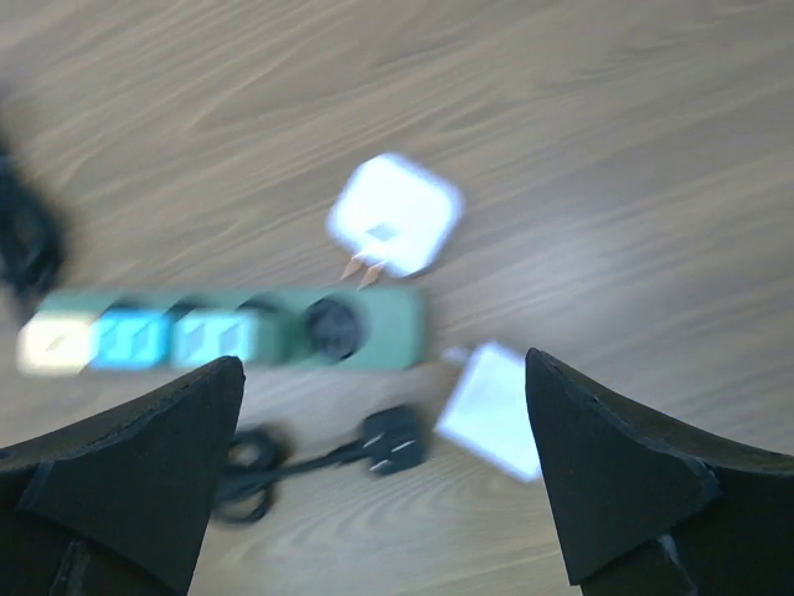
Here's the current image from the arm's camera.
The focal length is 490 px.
Are the gripper fingertips closer than 36 centimeters to the white charger at (395,214)? (yes/no) Yes.
